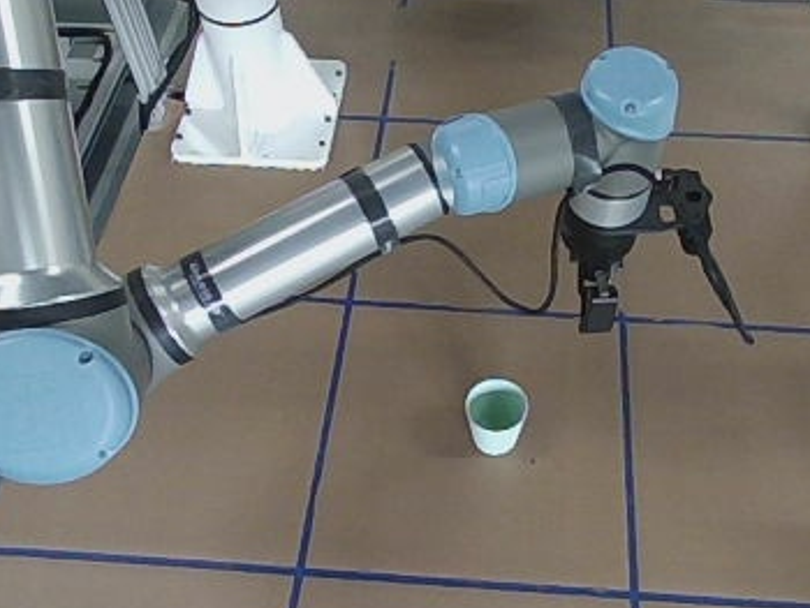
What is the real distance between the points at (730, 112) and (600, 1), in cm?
38.7
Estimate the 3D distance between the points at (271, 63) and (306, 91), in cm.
9.4
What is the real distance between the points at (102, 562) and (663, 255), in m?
0.882
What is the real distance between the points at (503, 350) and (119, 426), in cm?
67.9
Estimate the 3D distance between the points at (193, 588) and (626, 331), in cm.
66.6
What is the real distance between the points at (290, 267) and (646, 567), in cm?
57.3
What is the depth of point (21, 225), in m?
0.580
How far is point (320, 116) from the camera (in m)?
1.457
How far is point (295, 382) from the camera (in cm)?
117.7
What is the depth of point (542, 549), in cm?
103.8
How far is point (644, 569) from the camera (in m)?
1.027
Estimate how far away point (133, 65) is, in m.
1.390
